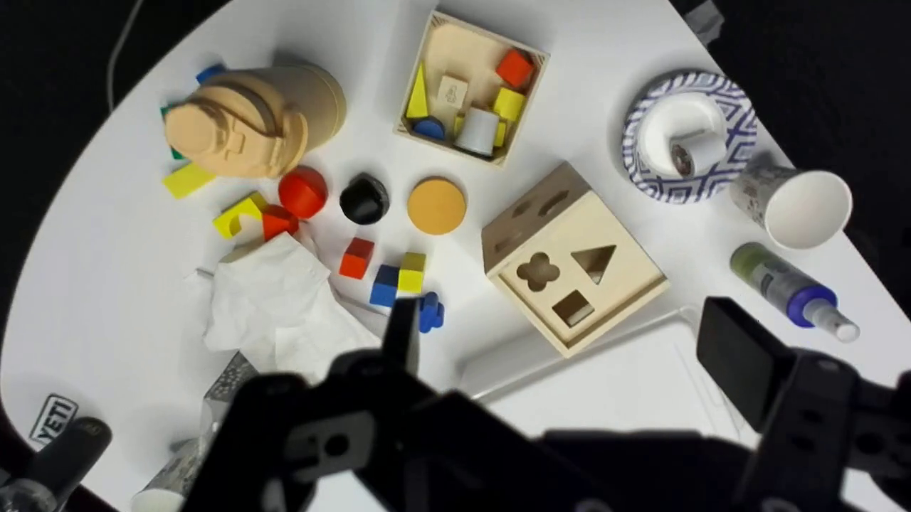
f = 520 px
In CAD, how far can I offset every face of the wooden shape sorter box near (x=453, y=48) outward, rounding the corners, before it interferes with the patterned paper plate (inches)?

4.4

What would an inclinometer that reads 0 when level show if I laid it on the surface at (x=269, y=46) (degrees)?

0

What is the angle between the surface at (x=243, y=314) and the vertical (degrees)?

75

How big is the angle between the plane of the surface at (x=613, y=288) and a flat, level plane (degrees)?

1

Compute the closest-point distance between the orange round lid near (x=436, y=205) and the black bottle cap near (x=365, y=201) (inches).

1.0

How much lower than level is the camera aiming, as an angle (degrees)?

69

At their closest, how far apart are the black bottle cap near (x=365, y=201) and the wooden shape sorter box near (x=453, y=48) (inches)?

2.6

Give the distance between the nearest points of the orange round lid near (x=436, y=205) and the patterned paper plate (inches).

7.6

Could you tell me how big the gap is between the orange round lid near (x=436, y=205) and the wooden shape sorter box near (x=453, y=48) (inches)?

1.4

